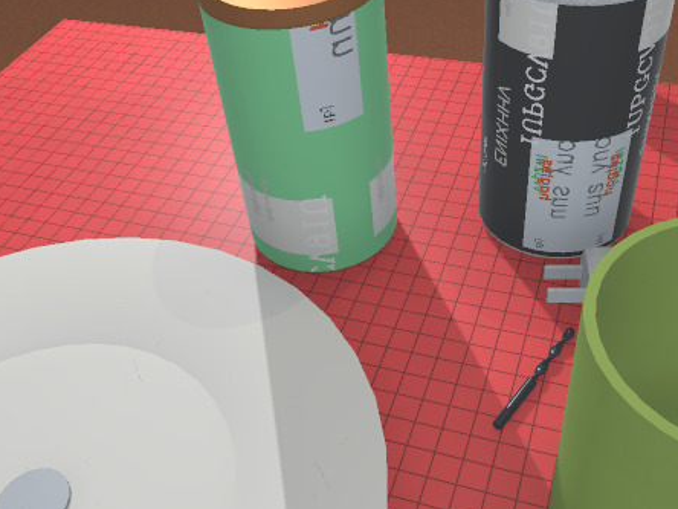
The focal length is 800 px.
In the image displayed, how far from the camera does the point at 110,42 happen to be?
518 mm

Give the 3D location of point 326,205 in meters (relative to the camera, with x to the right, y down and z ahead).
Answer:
(-0.005, -0.019, 0.317)

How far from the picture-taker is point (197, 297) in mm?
328

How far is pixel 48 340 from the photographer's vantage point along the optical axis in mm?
328

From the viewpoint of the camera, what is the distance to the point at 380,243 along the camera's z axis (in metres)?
0.35

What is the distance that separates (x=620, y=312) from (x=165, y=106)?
0.31 m

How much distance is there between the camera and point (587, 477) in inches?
8.18

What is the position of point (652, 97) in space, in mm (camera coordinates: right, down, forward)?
(117, -59, 297)

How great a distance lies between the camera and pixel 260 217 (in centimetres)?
33.4

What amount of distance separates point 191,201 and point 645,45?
0.715 ft

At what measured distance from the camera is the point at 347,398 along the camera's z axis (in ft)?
0.93

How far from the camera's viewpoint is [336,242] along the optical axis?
1.084 feet
